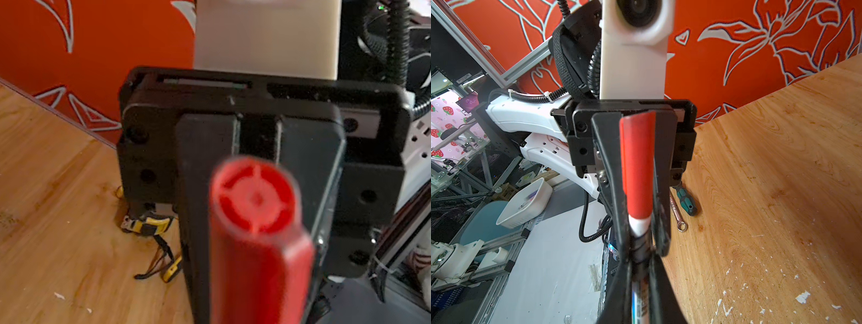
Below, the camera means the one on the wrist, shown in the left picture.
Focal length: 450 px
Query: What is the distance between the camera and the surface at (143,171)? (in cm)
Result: The depth is 17 centimetres.
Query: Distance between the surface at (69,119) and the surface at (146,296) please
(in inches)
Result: Best guess: 13 inches.
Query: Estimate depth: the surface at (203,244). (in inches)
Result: It's roughly 5 inches from the lens.
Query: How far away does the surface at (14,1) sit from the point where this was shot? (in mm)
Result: Estimated at 741 millimetres.
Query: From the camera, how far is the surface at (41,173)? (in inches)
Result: Looks like 24 inches.
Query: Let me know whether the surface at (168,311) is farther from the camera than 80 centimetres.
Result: No.
